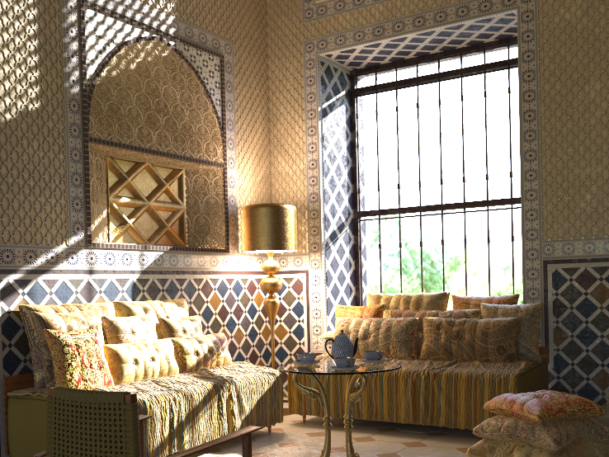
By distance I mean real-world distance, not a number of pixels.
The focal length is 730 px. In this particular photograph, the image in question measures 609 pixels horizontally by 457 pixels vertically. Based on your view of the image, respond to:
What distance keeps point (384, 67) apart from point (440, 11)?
1.59 m

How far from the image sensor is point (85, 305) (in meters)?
7.59

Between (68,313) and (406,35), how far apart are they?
18.7 ft

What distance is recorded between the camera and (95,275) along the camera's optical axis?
7929 millimetres

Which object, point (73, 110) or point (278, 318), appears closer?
point (73, 110)

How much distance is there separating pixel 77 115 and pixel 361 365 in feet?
13.4

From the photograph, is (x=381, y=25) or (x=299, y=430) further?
(x=381, y=25)

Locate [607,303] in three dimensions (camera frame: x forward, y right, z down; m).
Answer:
(8.32, 3.45, 0.85)

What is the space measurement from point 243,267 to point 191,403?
3.34 meters

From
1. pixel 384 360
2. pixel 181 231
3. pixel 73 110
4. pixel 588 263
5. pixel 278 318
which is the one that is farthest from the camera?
pixel 278 318

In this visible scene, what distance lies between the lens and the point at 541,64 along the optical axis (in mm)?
8911

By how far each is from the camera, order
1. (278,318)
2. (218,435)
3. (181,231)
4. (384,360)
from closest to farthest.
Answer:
(384,360) < (218,435) < (181,231) < (278,318)

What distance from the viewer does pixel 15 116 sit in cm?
725

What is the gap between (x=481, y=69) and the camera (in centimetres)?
1030

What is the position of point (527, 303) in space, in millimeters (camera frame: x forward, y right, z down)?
(8795, 2692, 902)

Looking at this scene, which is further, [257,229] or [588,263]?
[257,229]

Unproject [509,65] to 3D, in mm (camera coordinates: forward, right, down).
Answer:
(10104, 2752, -2172)

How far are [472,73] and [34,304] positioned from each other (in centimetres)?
661

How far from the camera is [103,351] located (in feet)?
23.1

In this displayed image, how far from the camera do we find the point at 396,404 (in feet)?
26.8

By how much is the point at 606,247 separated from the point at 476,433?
117 inches

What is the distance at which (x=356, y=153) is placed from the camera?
37.0 feet

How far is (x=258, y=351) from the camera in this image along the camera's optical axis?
1037cm
